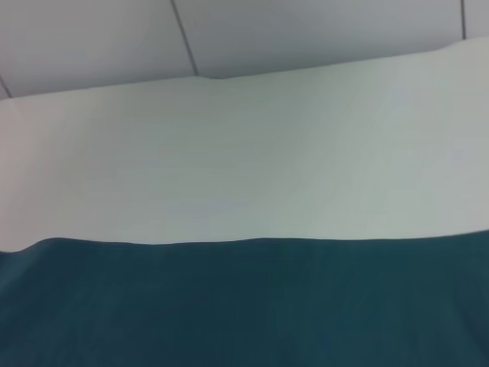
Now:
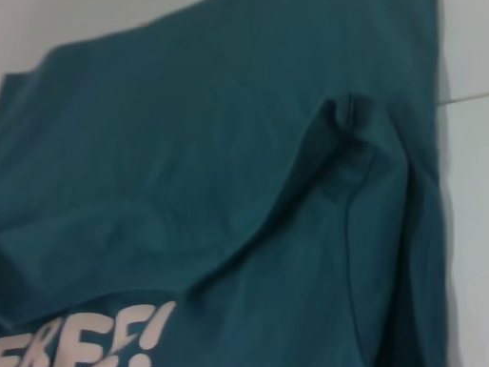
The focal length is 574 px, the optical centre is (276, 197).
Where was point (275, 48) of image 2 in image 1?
[322, 330]
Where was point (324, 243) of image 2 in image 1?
out of view
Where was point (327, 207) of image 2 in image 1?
out of view
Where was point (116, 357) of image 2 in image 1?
out of view
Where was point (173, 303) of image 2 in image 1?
out of view
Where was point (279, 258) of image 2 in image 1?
out of view
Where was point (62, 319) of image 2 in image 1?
out of view
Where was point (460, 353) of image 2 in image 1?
out of view
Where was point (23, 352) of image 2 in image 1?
out of view
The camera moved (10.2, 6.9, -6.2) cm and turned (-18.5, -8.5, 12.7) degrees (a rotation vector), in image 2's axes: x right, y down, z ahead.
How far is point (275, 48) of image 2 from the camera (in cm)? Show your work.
Match in image 1: (322, 330)
Lens distortion: small
Without the rotation = (322, 330) rotated by (18.5, 8.5, -12.7) degrees = (416, 121)
Disparity in x = 416 - 275 = 141 px
Pixels from centre = 416 - 276 = 140 px
Depth = (focal length * move right - pixels from centre * move ahead) / disparity = (574 * 10.2 - 140 * (-6.2)) / 141 = (5854.8 - (-868)) / 141 = 6722.8 / 141 = 47.7 cm
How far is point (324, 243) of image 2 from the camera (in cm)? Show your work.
Match in image 1: out of view, so can't triangulate
Estimated depth ~ 34.7 cm
